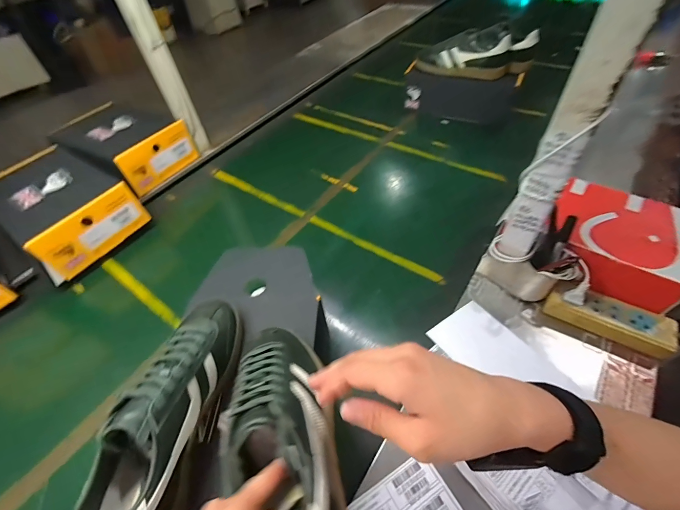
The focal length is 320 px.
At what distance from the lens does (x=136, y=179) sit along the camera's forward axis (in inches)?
29.97

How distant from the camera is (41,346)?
0.720 metres

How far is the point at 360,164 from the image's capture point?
857 mm

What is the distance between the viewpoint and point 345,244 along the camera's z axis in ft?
2.145

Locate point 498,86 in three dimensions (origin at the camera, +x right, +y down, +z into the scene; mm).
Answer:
(429, -457, 863)

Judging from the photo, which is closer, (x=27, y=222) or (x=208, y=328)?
(x=208, y=328)

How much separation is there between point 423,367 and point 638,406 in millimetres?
402

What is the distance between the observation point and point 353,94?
121.0 centimetres

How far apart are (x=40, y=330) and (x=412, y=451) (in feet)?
2.906

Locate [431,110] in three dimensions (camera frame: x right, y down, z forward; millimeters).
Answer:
(287, -451, 997)

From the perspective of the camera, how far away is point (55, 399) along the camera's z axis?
0.725m

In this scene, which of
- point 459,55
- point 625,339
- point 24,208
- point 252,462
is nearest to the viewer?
point 252,462

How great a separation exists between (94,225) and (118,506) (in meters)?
0.534

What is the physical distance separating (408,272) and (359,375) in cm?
41.4

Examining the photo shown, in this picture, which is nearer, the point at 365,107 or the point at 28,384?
the point at 28,384

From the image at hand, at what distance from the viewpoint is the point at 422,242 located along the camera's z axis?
749 mm

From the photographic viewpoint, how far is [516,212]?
0.443 m

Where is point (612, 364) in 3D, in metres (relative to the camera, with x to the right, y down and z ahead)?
(0.385, 0.155, 0.451)

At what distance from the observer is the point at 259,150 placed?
2.971 feet

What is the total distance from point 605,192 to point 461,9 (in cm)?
166.5

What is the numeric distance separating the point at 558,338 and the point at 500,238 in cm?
17.0

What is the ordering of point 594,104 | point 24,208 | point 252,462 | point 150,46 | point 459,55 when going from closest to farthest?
point 252,462 → point 594,104 → point 24,208 → point 150,46 → point 459,55

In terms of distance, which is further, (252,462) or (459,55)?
(459,55)
